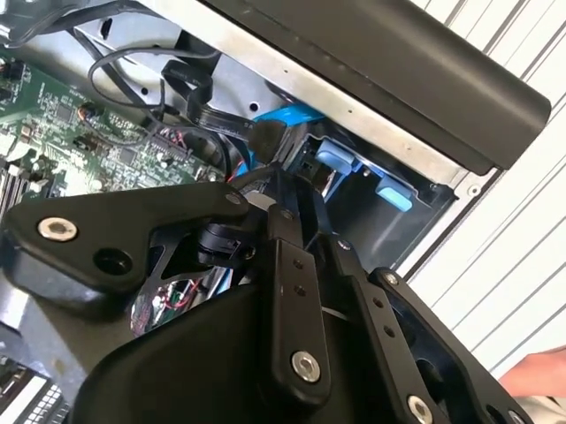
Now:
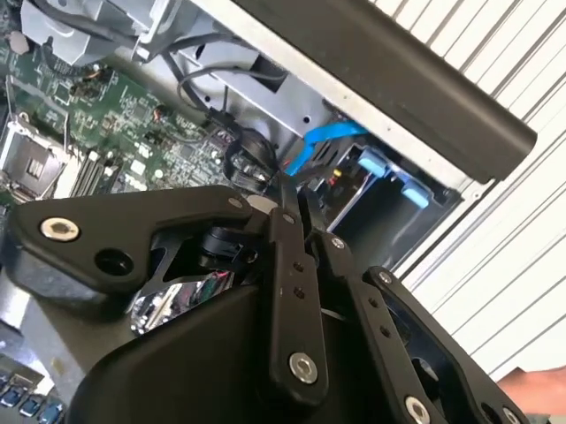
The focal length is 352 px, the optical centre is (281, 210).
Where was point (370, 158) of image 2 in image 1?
[331, 151]
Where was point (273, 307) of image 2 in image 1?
on the gripper
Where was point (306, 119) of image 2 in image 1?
[253, 106]
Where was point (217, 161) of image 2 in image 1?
[164, 164]
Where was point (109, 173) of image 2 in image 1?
[36, 189]
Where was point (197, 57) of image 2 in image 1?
[105, 37]
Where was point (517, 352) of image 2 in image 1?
[519, 344]
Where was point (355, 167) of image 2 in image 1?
[313, 164]
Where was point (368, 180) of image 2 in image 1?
[333, 180]
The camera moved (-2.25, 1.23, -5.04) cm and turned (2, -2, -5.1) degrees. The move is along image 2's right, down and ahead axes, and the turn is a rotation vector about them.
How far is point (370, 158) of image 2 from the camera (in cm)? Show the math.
In image 1: (331, 151)
Lens distortion: small
With the camera's turn undone = (331, 151) rotated by (-2, 2, 5.1) degrees = (348, 168)
Parallax in x = 348 − 370 = -22 px
Pixels from centre = 348 − 281 = 67 px
Depth = (focal length × move right − pixels from centre × move ahead) ÷ parallax = (352 × (-2.25) − 67 × (-5.04)) ÷ (-22) = (-792 − (-337.68)) ÷ (-22) = -454.32 ÷ (-22) = 20.7 cm
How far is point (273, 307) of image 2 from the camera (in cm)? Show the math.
In image 1: it moves with the camera, so can't triangulate
Depth ≈ 7.6 cm
